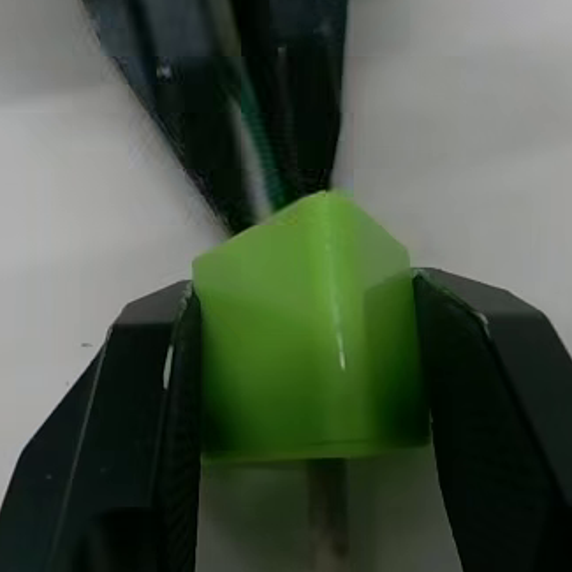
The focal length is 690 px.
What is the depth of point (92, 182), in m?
0.110
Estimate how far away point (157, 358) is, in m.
0.073
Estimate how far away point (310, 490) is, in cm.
9.1
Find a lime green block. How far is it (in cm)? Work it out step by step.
Pixel: (308, 331)
Endpoints: (300, 199), (318, 459)
Apparent size = √((318 - 300)² + (459 - 199)²) = 261 px
Real size ≈ 3.1 cm
Depth = focal length · real size / apparent size = 690 · 3.1 / 261 = 8.2 cm
